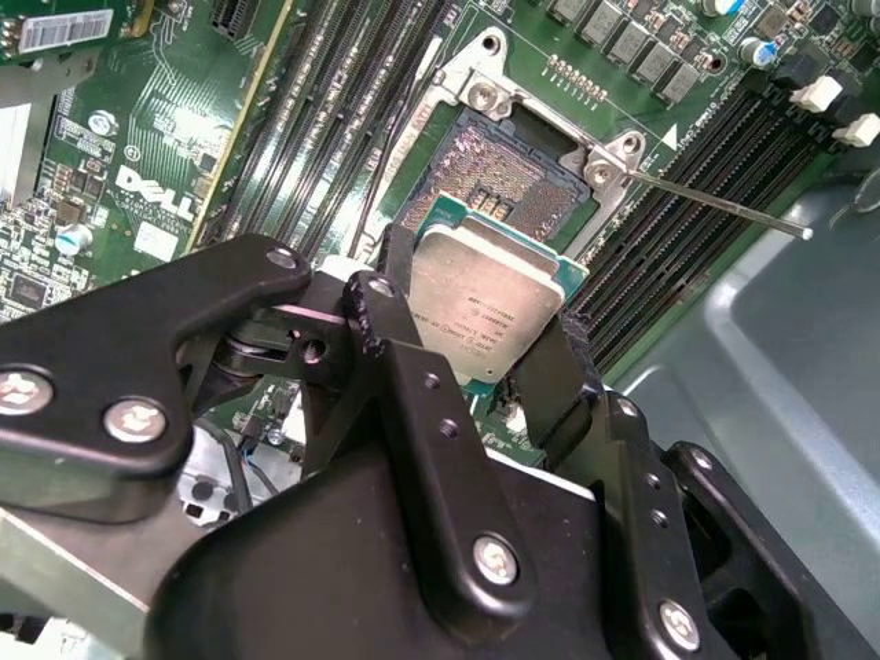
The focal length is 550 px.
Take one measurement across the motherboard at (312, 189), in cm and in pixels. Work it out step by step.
True size ≈ 26.5 cm
Edge pixels: (33, 189), (805, 189)
Size in the image = 805 − 33 = 772 px
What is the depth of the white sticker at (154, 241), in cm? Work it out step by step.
True size ≈ 1.4 cm
Edge pixels: (138, 235), (175, 249)
Size in the image = √((175 − 138)² + (249 − 235)²) = 40 px
Depth = focal length × true size / size in the image = 550 × 1.4 / 40 = 19.2 cm
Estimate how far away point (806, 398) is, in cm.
16.0
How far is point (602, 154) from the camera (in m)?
0.175
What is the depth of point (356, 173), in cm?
18.0
